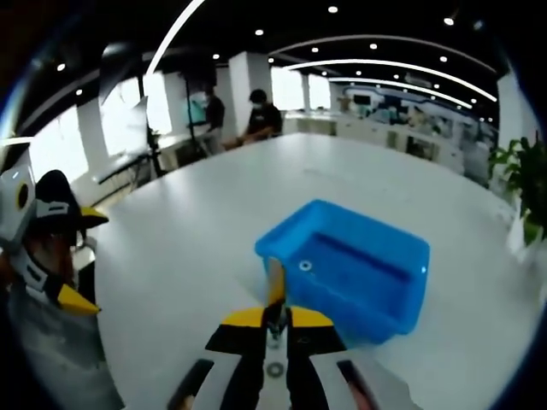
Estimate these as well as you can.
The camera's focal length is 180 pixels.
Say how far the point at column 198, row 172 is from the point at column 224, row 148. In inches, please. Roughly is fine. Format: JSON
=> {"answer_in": 68}
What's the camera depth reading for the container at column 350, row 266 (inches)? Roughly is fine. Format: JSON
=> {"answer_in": 8}
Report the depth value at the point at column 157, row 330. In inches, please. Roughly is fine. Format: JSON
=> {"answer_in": 6}
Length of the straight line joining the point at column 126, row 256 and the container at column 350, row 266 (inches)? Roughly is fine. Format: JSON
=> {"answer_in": 15}
